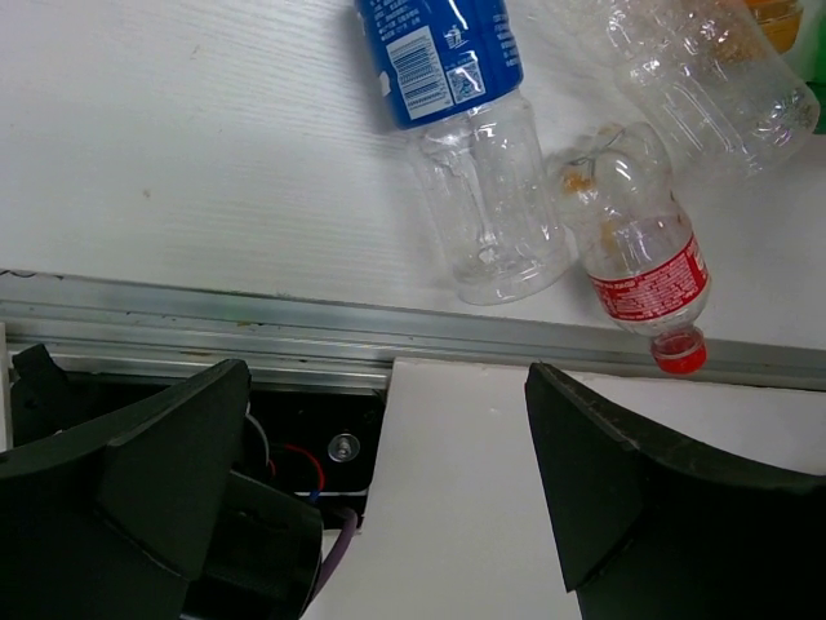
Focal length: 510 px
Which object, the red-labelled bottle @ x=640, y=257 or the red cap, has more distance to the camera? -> It would be the red cap.
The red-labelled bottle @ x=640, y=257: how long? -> Somewhere around 159 millimetres.
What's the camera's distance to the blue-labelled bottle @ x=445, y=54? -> That's 204 millimetres.
